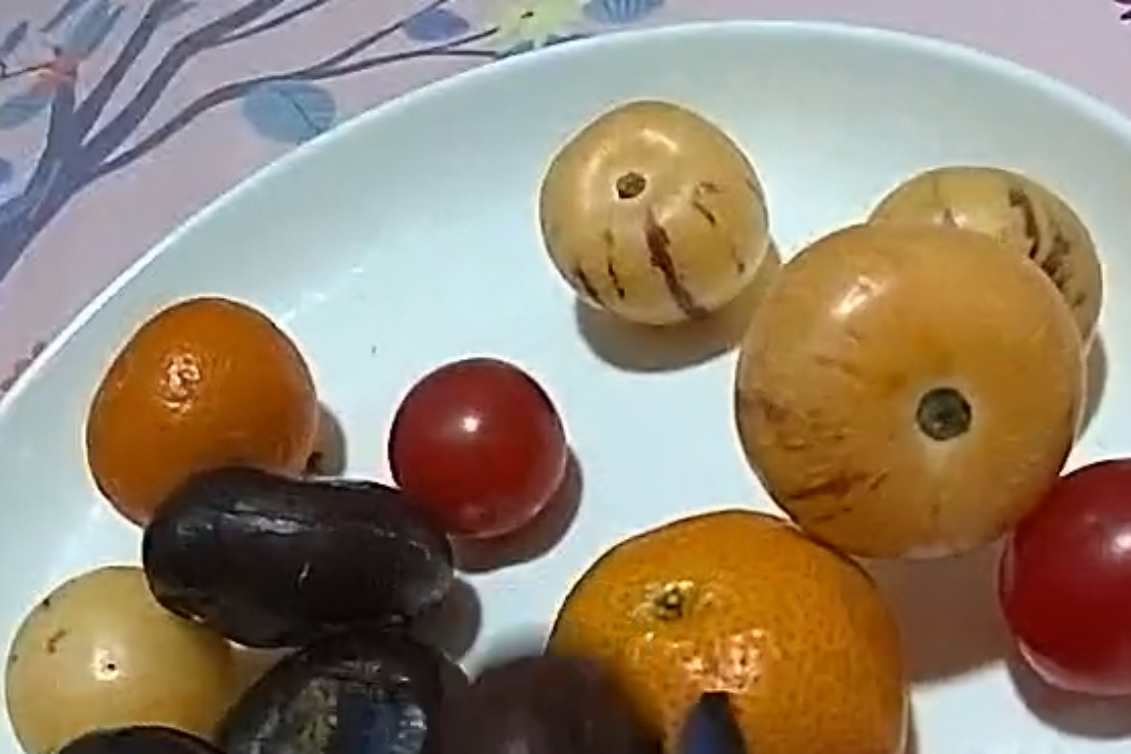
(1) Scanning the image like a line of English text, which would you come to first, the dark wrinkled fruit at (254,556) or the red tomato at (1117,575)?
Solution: the dark wrinkled fruit
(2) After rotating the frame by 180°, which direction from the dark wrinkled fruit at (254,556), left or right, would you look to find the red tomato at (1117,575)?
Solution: left
